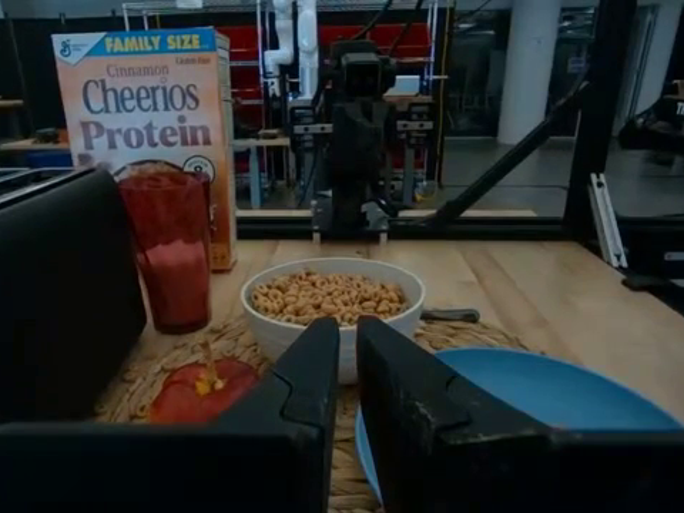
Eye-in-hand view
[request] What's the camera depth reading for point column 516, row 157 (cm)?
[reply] 72.9 cm
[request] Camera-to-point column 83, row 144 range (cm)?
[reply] 58.6 cm
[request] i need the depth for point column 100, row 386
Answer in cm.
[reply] 35.6 cm
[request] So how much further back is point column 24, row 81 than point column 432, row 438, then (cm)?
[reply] 401.0 cm
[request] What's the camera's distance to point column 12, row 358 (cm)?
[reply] 25.7 cm
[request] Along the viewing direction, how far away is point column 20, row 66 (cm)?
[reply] 402.1 cm
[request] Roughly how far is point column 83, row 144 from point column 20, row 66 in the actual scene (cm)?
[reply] 459.8 cm
